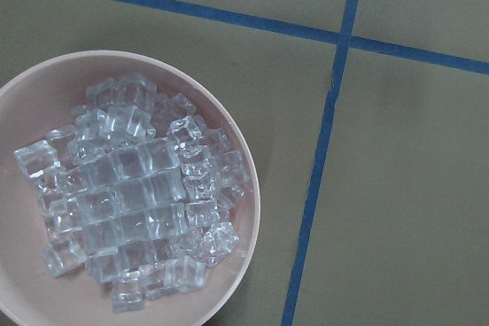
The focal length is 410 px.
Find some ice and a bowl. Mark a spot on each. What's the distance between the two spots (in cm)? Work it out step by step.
Ice: pixel (38, 156), depth: about 31.3 cm
Bowl: pixel (65, 309), depth: about 30.8 cm
Gap in the image plane: about 11.8 cm
Depth gap = 31.3 - 30.8 = 0.5 cm
Total distance = sqrt(gap in the image plane^2 + depth gap^2) = sqrt(11.8^2 + 0.5^2) = 11.8 cm
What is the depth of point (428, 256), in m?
0.372
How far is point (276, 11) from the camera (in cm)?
35.5
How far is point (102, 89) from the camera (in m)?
0.303
